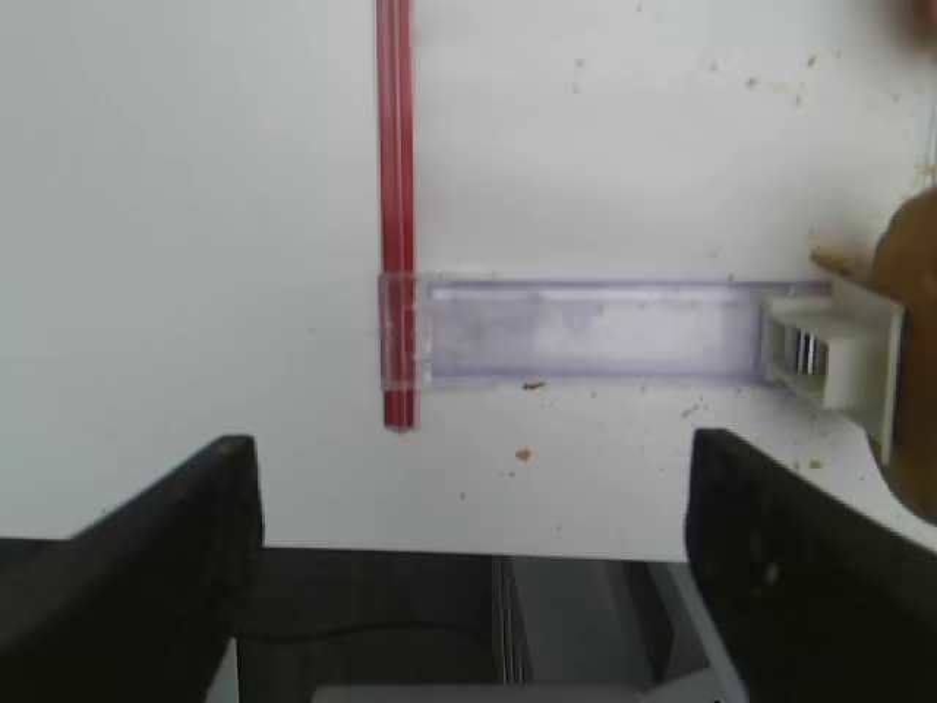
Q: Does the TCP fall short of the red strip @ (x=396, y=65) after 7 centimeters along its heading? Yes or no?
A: Yes.
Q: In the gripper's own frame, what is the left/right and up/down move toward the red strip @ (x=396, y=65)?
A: Left: 0.9 inches, then up: 2.4 inches.
